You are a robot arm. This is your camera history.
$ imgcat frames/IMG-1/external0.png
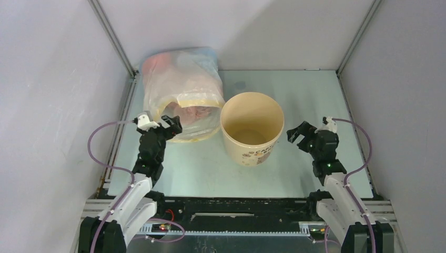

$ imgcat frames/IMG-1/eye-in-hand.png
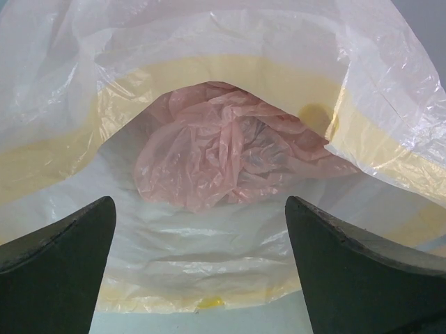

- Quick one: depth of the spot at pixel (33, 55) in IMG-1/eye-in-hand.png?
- 13.1 cm
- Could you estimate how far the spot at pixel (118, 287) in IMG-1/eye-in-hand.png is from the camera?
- 22.7 cm
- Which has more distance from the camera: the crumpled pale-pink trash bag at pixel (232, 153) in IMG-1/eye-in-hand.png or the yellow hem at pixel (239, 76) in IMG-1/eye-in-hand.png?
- the crumpled pale-pink trash bag
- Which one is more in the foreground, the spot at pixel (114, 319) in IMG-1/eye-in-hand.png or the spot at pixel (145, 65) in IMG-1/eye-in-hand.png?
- the spot at pixel (145, 65) in IMG-1/eye-in-hand.png
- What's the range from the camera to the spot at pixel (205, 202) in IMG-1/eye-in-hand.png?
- 31.6 cm
